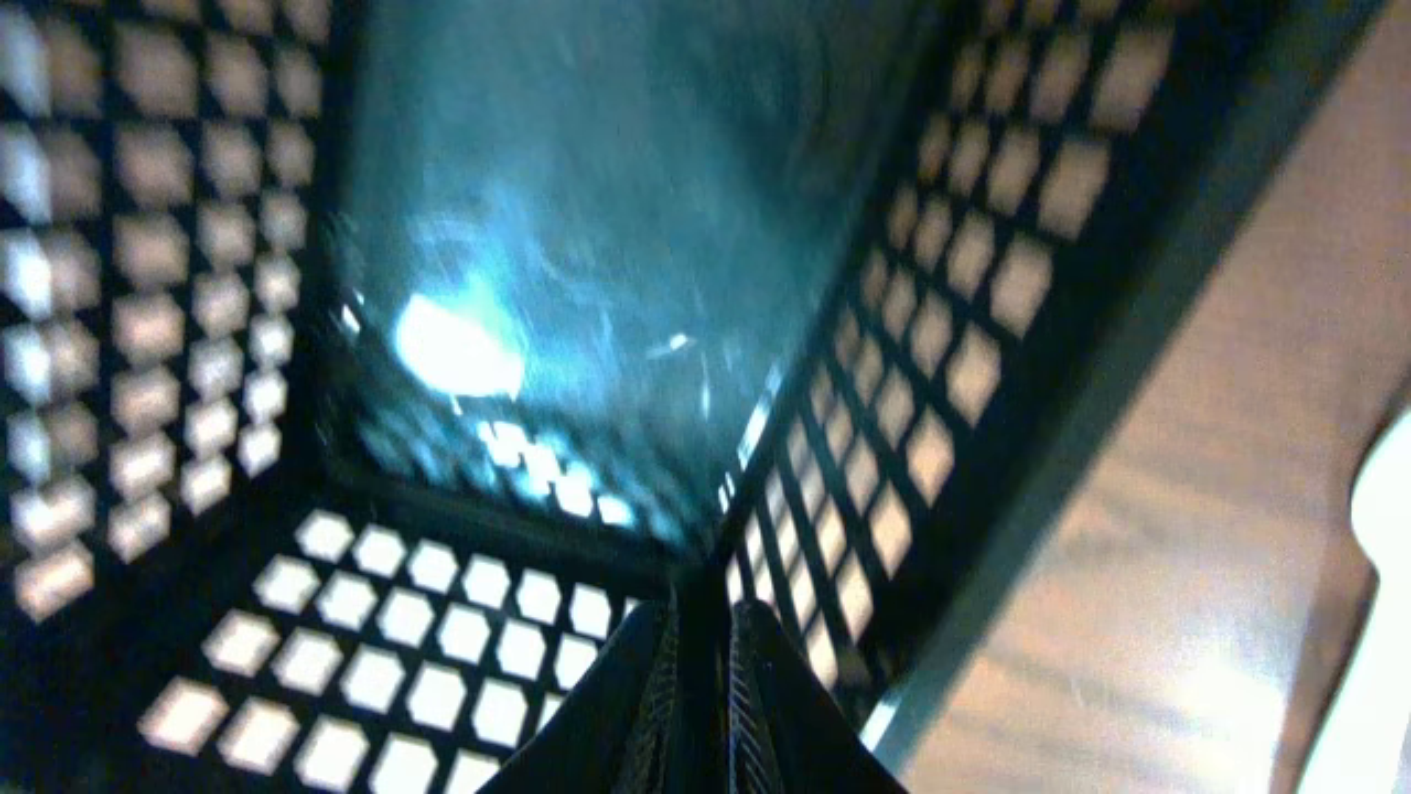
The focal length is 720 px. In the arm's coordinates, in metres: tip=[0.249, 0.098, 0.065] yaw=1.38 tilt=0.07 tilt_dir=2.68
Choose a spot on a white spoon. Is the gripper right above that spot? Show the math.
White spoon: at (1354, 759)
Spot straight below the gripper: (694, 426)
Offset right in the picture ≈ 0.188 m
Offset up in the picture ≈ -0.102 m
Picture right, in the arm's axes = (cos(yaw), sin(yaw)) = (cos(1.38), sin(1.38)) = (0.190, 0.982)
Picture up, in the arm's axes = (-sin(yaw), cos(yaw)) = (-0.982, 0.190)
Move = offset right · picture right + offset up · picture up = 0.188 · (0.190, 0.982) + (-0.102) · (-0.982, 0.190) = (0.136, 0.165) m
Target = tip + move = (0.249, 0.098) + (0.136, 0.165) = (0.385, 0.263) m
Distance to move = √(0.136² + 0.165²) = 0.214 m
Lined up (within 0.02 m)? 0.214 ≥ 0.02, so no
